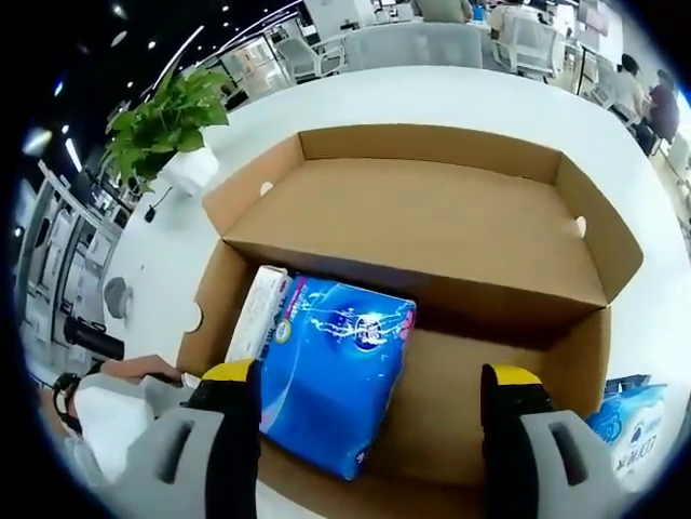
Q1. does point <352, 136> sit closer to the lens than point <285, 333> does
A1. No.

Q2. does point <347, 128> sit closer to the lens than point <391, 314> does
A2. No.

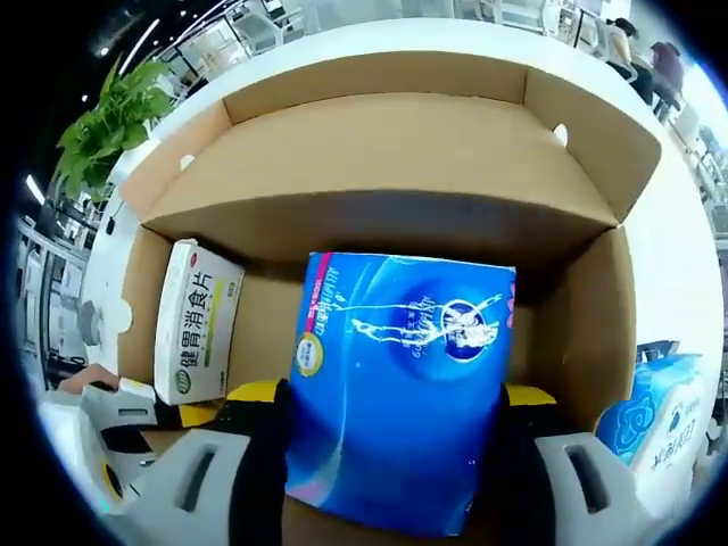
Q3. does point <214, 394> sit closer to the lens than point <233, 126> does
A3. Yes.

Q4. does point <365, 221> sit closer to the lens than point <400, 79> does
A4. Yes.

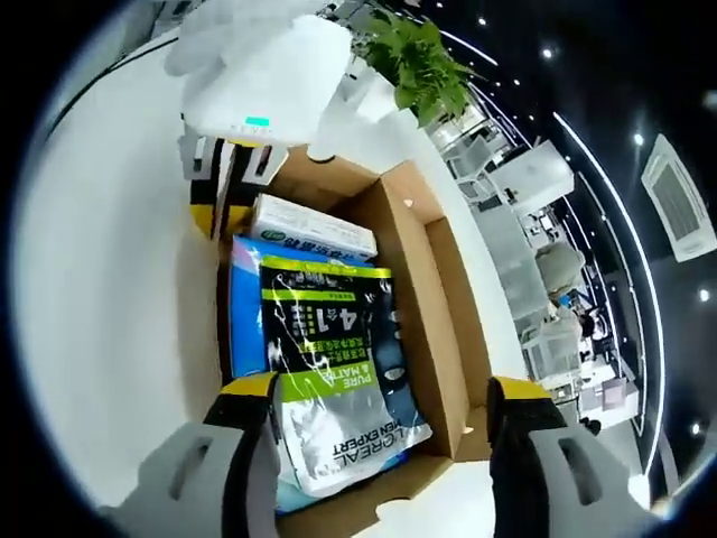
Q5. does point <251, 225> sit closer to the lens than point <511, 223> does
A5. Yes.

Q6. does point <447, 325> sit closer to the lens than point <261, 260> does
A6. No.

